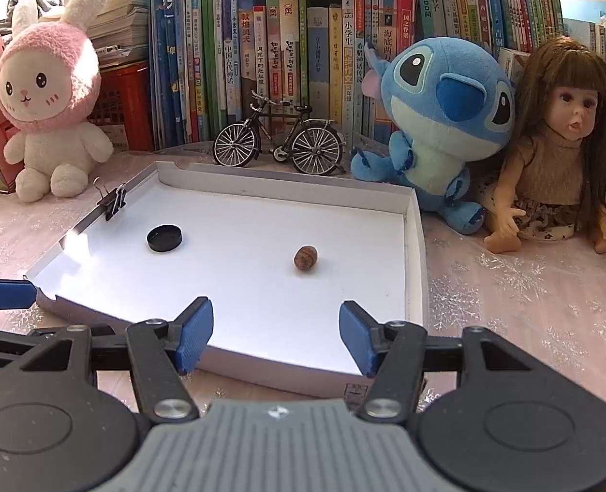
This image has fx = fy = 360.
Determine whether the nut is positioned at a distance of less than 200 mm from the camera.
no
